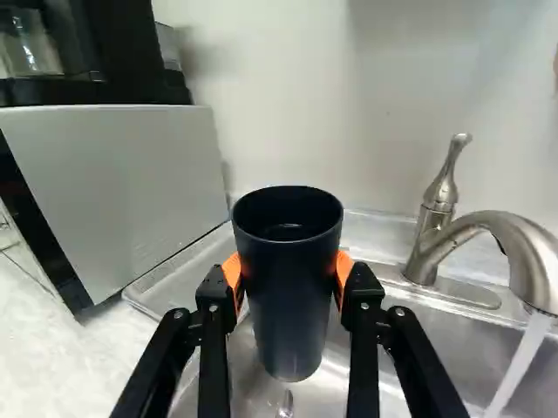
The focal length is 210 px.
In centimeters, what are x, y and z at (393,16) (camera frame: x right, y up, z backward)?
(18.1, 34.0, -34.2)

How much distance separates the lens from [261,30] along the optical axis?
43.2 cm

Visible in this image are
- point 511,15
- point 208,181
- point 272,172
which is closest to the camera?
point 511,15

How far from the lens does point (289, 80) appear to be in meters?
0.45

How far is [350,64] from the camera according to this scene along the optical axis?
395 mm

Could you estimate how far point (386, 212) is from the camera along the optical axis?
47.4 centimetres

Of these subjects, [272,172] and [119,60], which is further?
[272,172]

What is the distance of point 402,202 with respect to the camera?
0.46 m

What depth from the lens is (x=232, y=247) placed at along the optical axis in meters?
0.56

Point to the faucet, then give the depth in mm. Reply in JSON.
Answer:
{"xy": [523, 260], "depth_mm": 166}

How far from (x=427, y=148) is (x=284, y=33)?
0.37 meters

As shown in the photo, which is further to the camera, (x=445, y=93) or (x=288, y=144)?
(x=288, y=144)

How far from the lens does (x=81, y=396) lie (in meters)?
0.24

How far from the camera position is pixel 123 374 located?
268mm

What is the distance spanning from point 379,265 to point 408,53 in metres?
0.40

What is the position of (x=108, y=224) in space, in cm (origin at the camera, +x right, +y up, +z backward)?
(-28.4, -1.0, -33.1)

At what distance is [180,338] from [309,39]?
0.52 m

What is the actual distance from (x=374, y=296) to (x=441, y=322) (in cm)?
35.0
